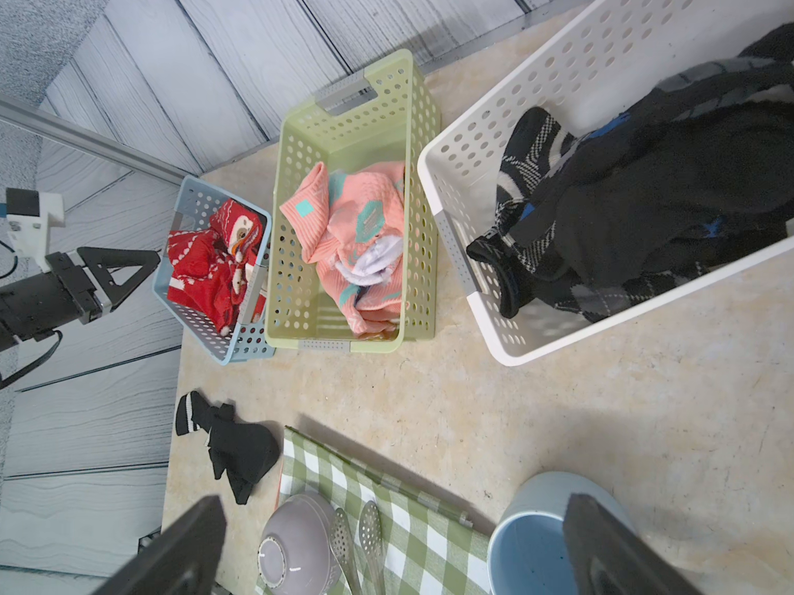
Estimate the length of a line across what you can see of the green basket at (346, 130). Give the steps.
Real size ≈ 29.7 cm
Opposite edges: (348, 350), (357, 72)
Apparent size = √((357 - 348)² + (350 - 72)²) = 278 px
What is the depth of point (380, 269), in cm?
38.8
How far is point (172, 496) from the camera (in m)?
0.670
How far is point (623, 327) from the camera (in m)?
0.298
